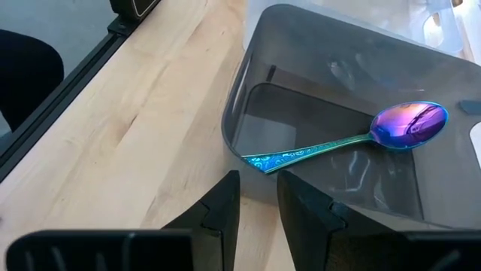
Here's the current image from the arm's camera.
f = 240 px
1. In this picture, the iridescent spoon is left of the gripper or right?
Right.
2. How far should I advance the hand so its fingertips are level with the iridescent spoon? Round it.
0.11 metres.
